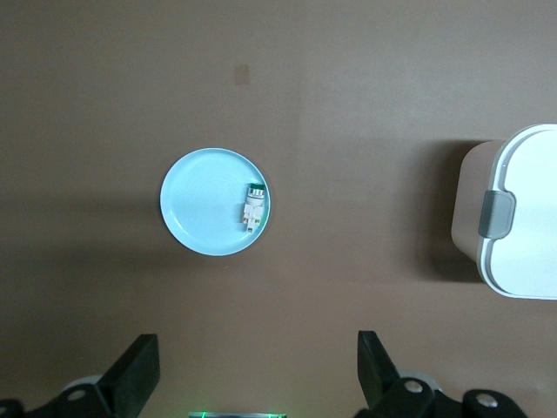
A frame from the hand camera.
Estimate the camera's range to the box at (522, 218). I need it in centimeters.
Roughly 44.3 centimeters

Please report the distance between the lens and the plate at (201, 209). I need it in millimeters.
Roughly 586 millimeters

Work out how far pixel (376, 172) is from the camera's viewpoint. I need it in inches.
Roughly 22.9 inches

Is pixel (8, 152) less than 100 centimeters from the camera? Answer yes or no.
Yes

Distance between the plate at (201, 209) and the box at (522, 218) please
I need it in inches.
Roughly 18.9 inches

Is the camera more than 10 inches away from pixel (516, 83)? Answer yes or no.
Yes

